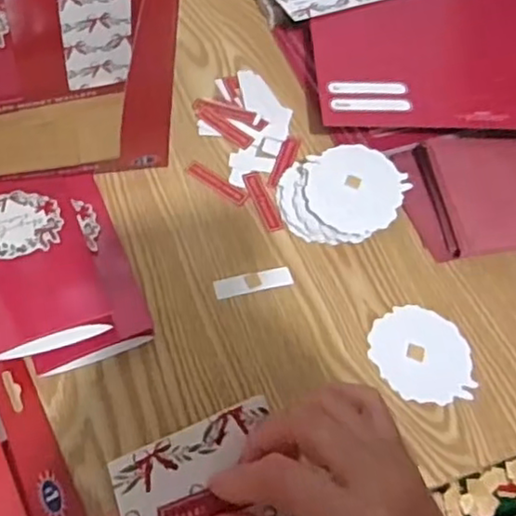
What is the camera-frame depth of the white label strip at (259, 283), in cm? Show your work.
Edge pixels: (214, 291), (292, 275)
True size parallel to the image plane ≈ 6.0 cm
Size in pixels = √((292 − 214)² + (291 − 275)²) = 80 px
Focal length ≈ 630 px
Depth = focal length × true size / size in pixels = 630 × 6.0 / 80 = 47.2 cm
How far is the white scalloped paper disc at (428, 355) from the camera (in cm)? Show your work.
Edge pixels: (367, 355), (472, 355)
True size parallel to the image plane ≈ 7.3 cm
Size in pixels = 472 − 367 = 105 px
Depth = focal length × true size / size in pixels = 630 × 7.3 / 105 = 43.8 cm
